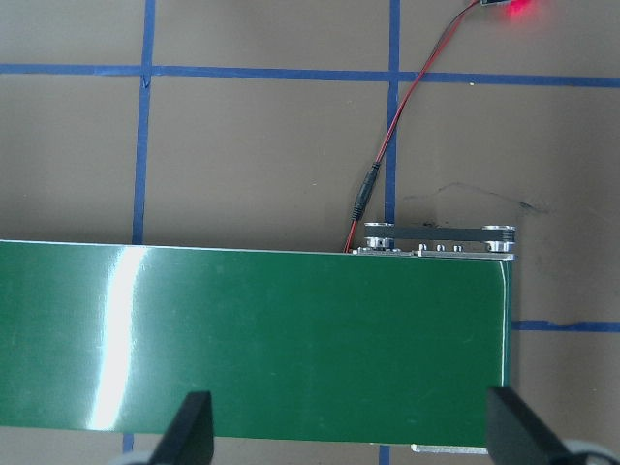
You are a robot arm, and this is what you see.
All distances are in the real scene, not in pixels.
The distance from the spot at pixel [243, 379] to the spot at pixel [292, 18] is 34 centimetres.
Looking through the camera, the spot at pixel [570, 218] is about 43 centimetres away.
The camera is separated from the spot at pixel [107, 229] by 43 centimetres.
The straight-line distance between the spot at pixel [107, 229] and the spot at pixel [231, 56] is 21 centimetres.
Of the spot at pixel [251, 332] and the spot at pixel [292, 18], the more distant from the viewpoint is the spot at pixel [292, 18].
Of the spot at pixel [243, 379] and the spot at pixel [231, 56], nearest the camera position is the spot at pixel [243, 379].
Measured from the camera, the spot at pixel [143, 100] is 44 centimetres away.
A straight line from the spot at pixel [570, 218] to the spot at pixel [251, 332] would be 32 centimetres long.
